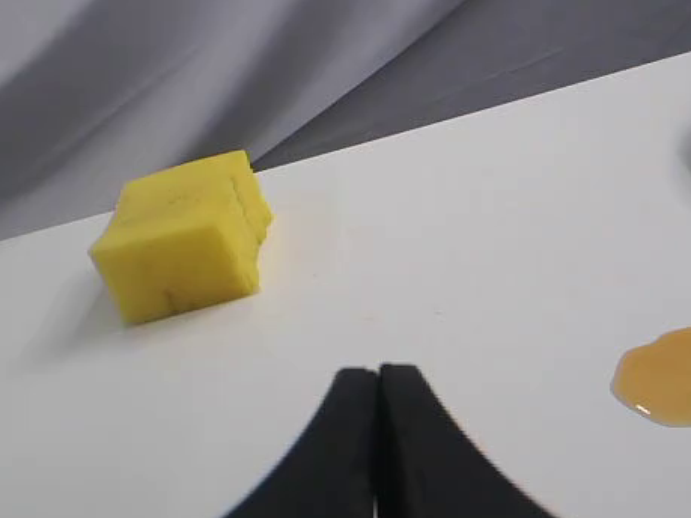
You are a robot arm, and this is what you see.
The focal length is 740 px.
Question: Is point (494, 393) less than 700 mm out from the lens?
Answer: Yes.

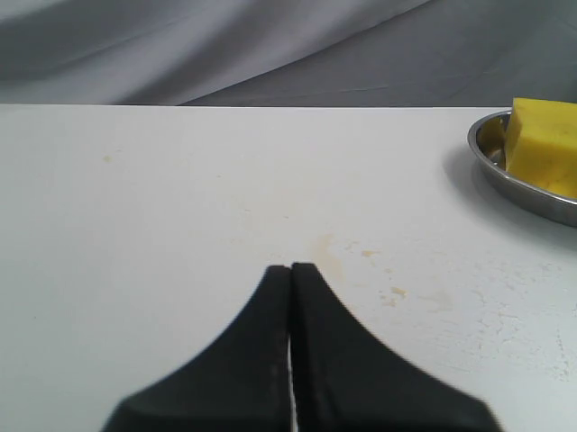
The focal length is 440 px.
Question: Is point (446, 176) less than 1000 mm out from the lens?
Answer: Yes.

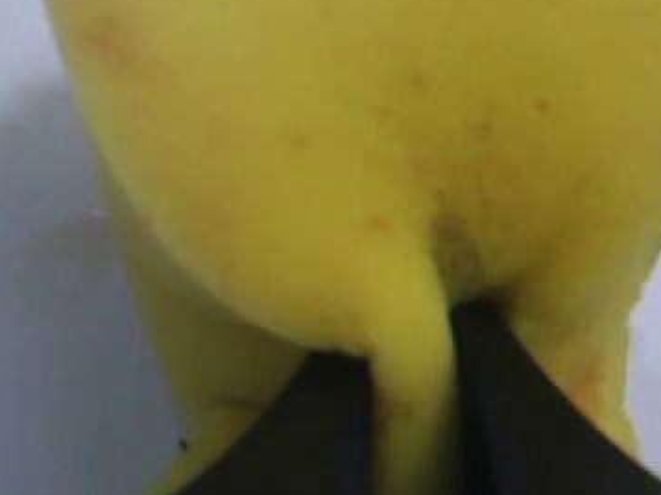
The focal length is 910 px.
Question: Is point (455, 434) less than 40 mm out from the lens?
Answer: No.

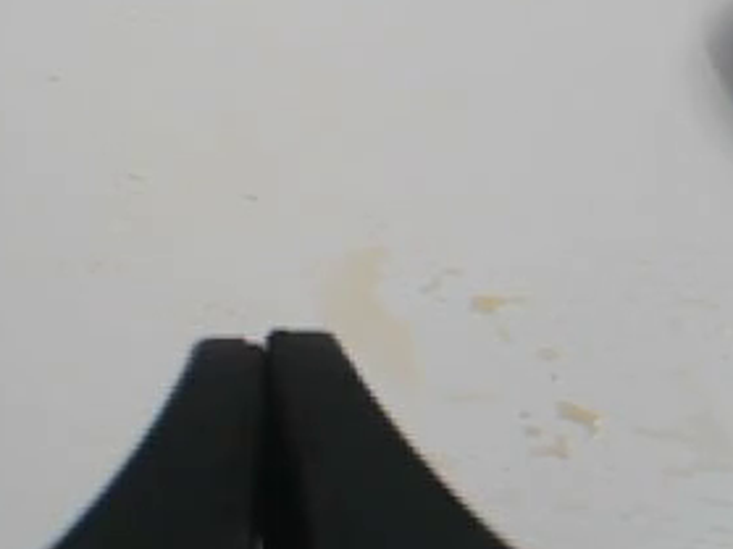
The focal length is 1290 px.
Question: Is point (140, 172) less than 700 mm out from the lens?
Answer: Yes.

